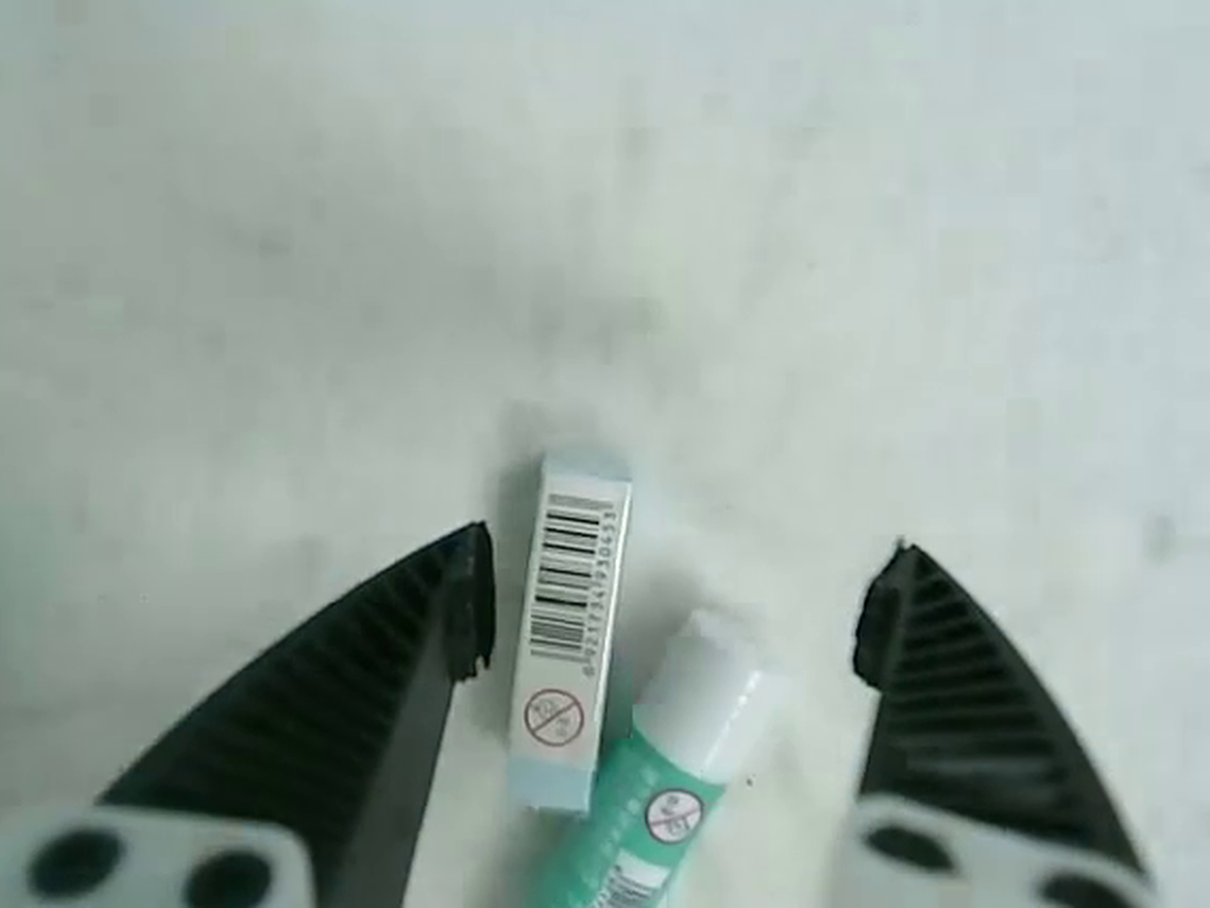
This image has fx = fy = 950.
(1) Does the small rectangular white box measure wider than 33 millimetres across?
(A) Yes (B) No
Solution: B
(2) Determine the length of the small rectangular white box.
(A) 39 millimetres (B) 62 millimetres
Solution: B
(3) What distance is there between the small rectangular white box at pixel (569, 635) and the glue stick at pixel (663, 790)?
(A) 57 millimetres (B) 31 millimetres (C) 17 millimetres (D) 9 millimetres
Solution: B
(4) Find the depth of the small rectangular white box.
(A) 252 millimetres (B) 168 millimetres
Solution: B
